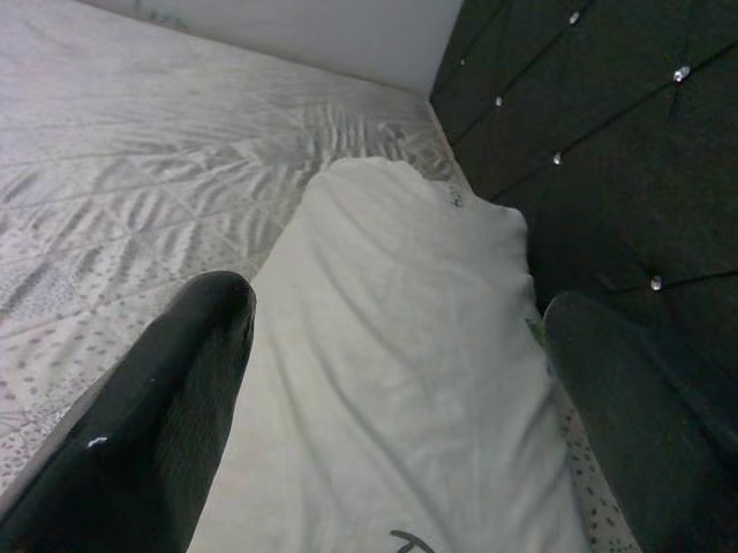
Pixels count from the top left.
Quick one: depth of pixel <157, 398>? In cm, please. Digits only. 6.1
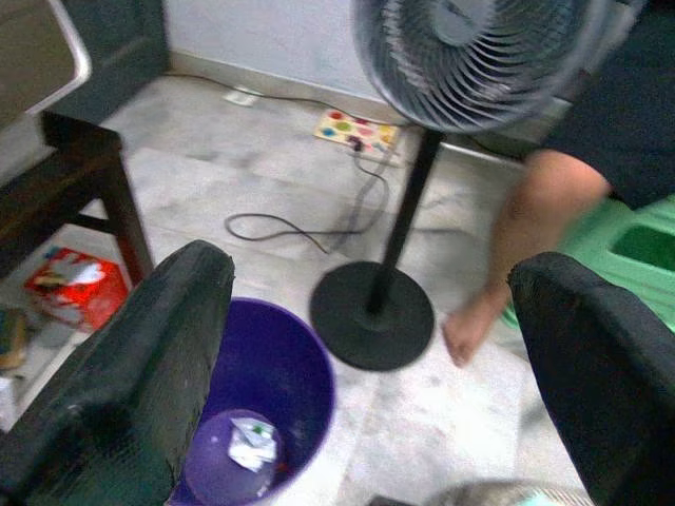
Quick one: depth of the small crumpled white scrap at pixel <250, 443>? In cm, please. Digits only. 75.9
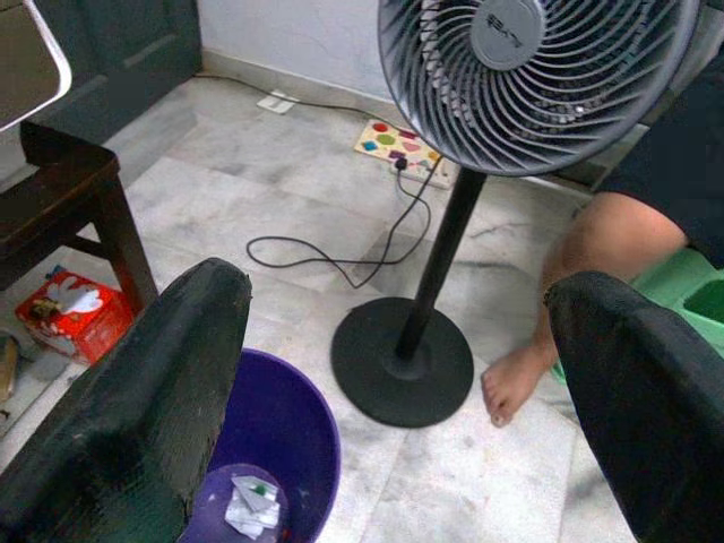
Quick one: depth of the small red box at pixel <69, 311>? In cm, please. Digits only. 79.4
